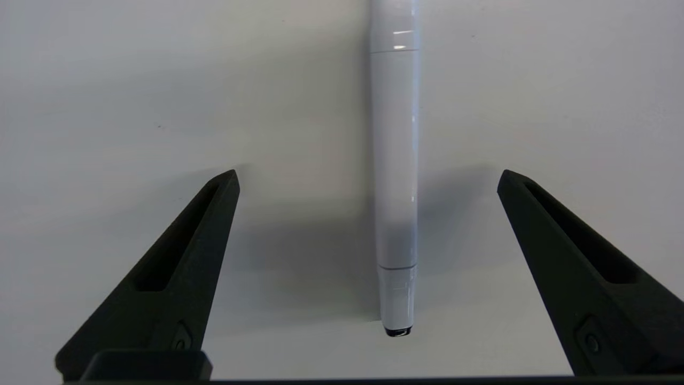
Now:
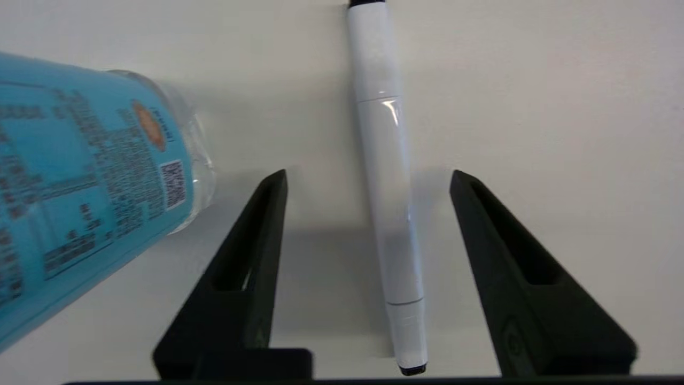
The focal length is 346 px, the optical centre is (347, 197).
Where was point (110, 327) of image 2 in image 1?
out of view
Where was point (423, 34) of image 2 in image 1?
out of view
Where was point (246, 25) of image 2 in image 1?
out of view
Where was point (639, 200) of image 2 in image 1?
out of view
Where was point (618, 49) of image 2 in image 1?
out of view
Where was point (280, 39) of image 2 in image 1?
out of view
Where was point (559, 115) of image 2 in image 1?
out of view
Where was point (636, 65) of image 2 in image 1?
out of view
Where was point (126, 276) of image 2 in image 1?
out of view
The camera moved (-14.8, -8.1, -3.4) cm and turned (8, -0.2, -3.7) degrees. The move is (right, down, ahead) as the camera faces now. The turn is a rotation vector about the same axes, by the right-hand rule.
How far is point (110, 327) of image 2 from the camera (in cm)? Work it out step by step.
Match in image 1: out of view, so can't triangulate
Estimated depth: about 15.7 cm
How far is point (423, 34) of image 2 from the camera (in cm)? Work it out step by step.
Match in image 1: out of view, so can't triangulate
Estimated depth: about 13.6 cm
